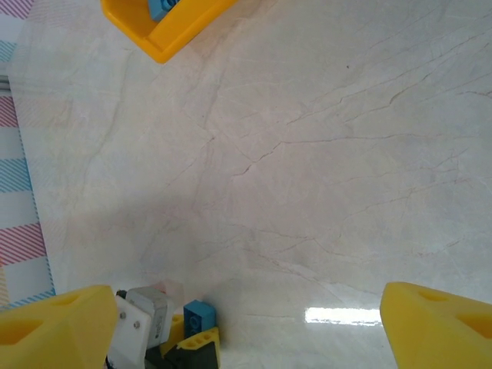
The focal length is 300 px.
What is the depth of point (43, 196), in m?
0.682
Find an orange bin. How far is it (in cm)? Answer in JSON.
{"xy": [161, 38], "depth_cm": 28.8}
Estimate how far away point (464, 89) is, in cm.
17.7
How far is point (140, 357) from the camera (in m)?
0.264
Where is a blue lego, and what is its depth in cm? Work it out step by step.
Location: (198, 313)
Edge pixels: (184, 318), (215, 318)
Size in pixels = 215 - 184 = 31 px
Real size ≈ 3.6 cm
Distance from the camera = focal length · real size / size in pixels = 300 · 3.6 / 31 = 34.8 cm
